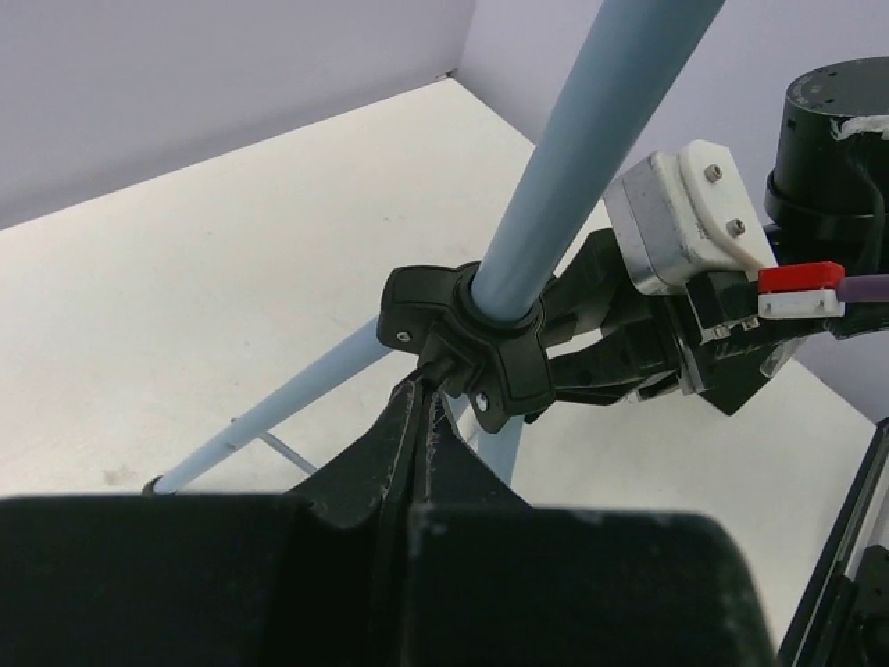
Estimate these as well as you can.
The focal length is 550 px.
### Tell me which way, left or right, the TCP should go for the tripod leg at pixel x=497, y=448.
Right

